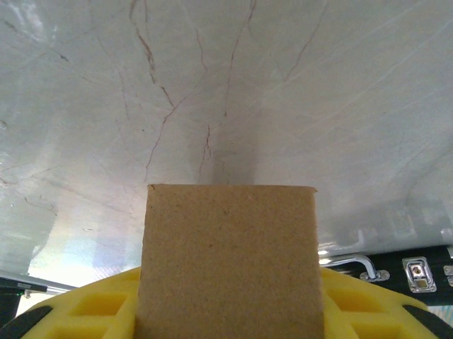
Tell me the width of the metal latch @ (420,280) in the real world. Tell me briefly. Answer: The metal latch @ (420,280) is approximately 1.0in in width.
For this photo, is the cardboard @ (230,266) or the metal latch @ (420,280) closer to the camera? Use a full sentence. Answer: When the cardboard @ (230,266) and the metal latch @ (420,280) are compared by distance to the camera, the closer is the cardboard.
